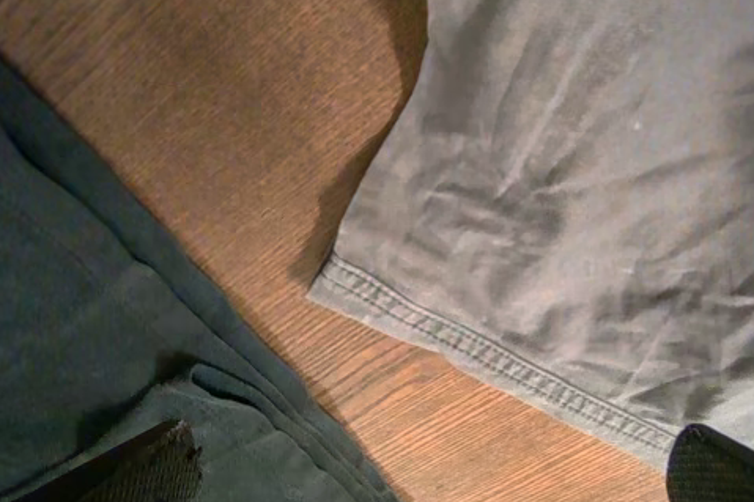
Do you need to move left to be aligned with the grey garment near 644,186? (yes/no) no
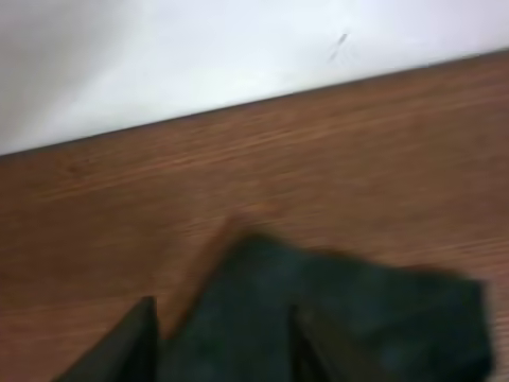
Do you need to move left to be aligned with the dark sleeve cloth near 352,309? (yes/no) no
